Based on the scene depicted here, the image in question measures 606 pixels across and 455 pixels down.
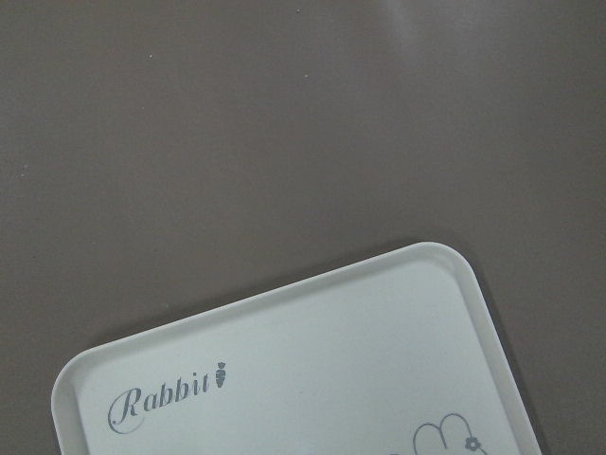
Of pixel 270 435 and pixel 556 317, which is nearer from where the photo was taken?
pixel 270 435

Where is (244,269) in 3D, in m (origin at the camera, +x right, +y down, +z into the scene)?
(-0.043, 0.029, 0.325)

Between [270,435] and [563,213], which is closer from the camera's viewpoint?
[270,435]

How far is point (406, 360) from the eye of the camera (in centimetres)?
31.6

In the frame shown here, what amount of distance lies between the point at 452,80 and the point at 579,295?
7.56 inches

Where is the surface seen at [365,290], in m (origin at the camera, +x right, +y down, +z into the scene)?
(0.046, 0.044, 0.324)

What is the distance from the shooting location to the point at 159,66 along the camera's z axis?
0.348m

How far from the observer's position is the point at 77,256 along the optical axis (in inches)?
12.71

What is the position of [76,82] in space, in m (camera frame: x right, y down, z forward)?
(-0.178, -0.115, 0.344)

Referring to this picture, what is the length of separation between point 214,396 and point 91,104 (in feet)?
0.785

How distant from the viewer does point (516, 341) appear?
32.3 cm

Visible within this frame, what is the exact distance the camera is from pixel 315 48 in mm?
355

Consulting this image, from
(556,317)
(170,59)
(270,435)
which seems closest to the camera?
(270,435)

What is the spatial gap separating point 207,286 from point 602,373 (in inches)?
11.66

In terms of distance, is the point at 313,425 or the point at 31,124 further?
the point at 31,124

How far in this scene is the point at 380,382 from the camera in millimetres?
313

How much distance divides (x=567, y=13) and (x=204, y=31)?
303mm

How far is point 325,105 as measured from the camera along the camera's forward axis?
0.347 m

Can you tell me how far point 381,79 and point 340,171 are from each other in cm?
8.3

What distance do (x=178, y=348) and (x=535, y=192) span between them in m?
0.293

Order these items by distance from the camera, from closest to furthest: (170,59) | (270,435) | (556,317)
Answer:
(270,435)
(556,317)
(170,59)

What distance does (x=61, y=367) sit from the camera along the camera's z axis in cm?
31.0

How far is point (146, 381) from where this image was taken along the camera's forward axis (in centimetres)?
30.9
